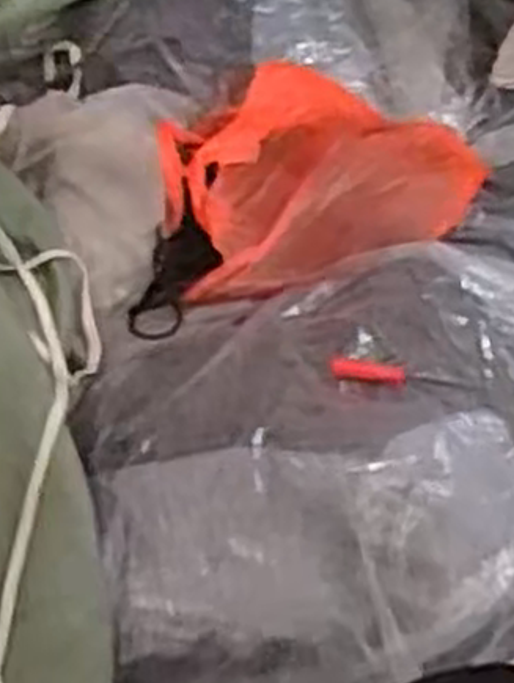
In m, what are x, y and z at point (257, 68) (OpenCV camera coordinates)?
(0.000, -0.234, 0.993)

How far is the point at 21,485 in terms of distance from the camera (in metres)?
0.722

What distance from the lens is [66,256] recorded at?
0.898 metres

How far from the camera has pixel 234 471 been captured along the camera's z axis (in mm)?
756

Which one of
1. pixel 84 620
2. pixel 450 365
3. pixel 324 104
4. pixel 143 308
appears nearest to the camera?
pixel 84 620

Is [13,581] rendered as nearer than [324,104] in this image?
Yes

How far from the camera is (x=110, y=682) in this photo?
71.5 centimetres

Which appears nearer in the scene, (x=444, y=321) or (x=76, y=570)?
(x=76, y=570)

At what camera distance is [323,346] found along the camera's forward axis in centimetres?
84.0

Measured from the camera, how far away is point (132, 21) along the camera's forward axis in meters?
1.047

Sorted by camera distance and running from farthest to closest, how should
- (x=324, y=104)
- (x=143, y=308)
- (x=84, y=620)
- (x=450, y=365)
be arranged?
(x=324, y=104) → (x=143, y=308) → (x=450, y=365) → (x=84, y=620)

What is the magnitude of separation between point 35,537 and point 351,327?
10.56 inches

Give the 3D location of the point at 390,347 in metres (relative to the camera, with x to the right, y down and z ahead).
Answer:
(0.094, 0.004, 0.836)

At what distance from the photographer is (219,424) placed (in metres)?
0.787

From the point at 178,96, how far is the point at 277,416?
354 millimetres

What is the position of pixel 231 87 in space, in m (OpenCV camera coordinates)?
(-0.022, -0.218, 0.996)

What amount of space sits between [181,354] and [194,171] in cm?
18.7

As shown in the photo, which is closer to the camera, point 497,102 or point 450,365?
point 450,365

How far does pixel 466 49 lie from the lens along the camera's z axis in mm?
1056

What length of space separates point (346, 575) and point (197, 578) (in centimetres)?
9.1

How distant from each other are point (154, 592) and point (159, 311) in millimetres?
249

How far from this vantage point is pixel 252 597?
737 millimetres

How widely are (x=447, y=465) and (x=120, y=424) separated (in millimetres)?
218
